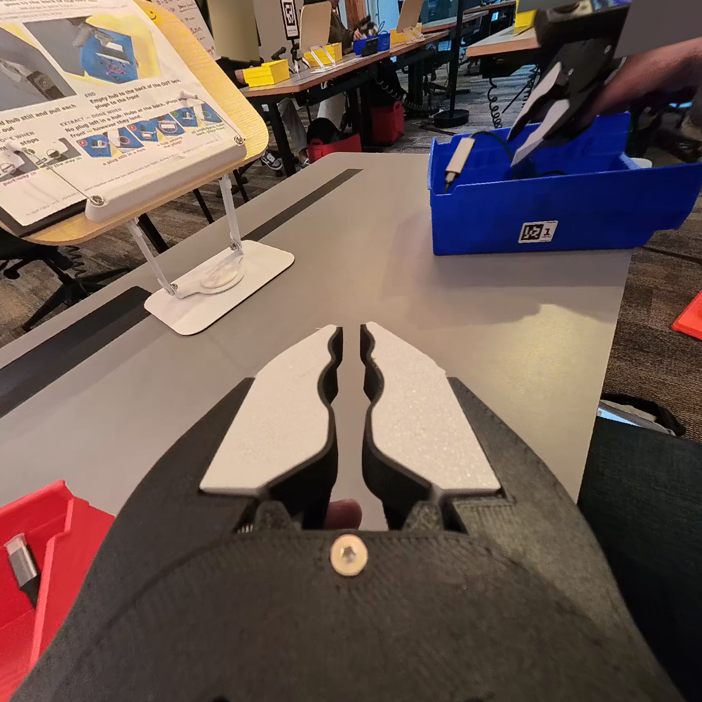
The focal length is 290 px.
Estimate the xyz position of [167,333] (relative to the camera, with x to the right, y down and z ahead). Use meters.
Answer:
(-0.270, -0.026, 0.433)

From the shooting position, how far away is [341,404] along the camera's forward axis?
0.997 feet

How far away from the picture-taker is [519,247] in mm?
413

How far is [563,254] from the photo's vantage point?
404 mm

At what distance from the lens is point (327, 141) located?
2641mm

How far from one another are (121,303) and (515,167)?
68.7 cm

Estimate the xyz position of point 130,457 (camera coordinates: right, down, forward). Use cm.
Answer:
(-22.6, 11.0, 30.2)

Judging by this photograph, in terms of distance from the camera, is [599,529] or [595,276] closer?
[599,529]

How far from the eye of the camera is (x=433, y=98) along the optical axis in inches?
153.43

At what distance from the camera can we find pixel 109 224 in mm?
325

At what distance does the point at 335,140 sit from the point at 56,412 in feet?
9.859

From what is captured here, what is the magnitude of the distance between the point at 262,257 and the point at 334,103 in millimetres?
3499

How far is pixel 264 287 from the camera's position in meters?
0.469

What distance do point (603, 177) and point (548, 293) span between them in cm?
13.0

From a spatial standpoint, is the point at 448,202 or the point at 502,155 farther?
the point at 502,155

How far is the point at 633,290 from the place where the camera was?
126.8cm

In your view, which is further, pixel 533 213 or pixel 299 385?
pixel 533 213

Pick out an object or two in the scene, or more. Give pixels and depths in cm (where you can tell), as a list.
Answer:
- grey USB-C plug [21,562]: 17.5 cm
- tilted instruction board [114,114]: 34.2 cm
- grey table [380,265]: 45.6 cm
- white stand [220,289]: 47.2 cm
- red bin [57,532]
- hub [459,155]: 42.7 cm
